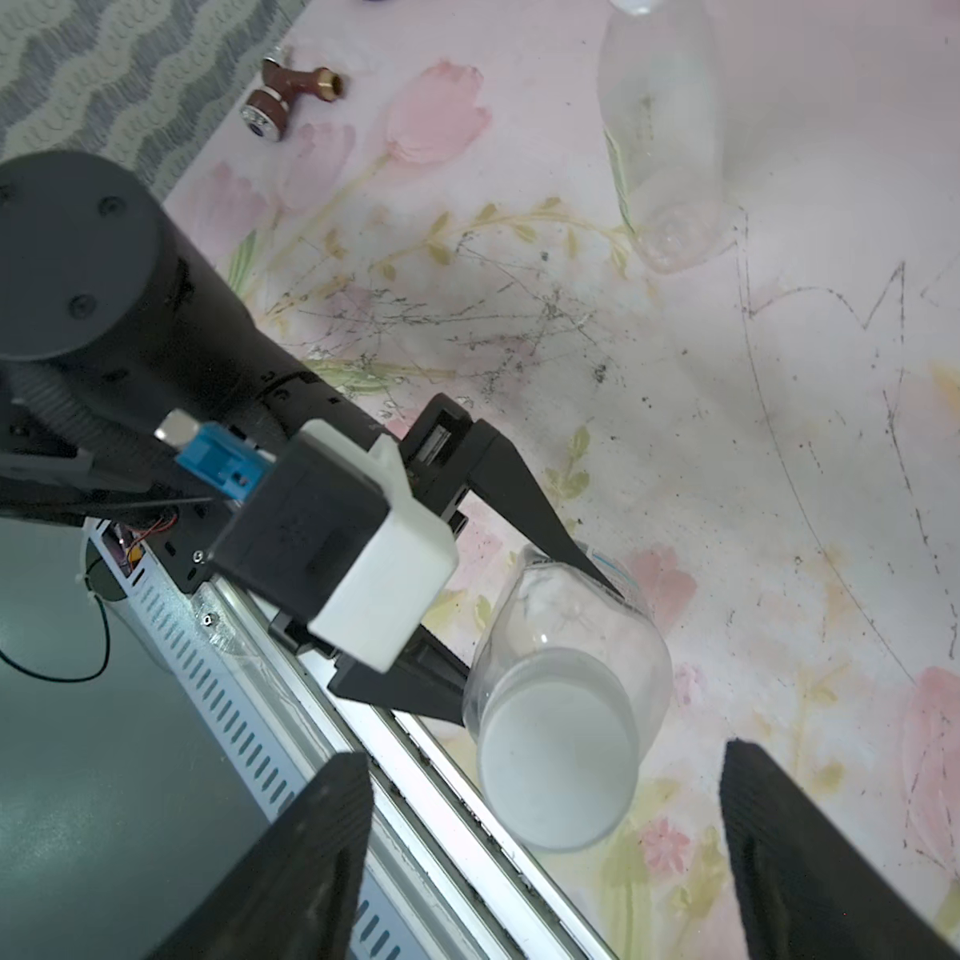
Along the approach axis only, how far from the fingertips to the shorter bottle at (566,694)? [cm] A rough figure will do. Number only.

3

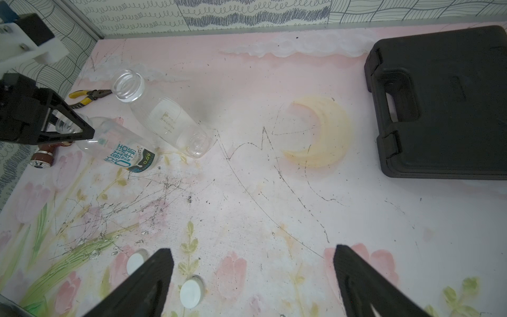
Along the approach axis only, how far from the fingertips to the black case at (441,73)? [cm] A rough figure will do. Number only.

25

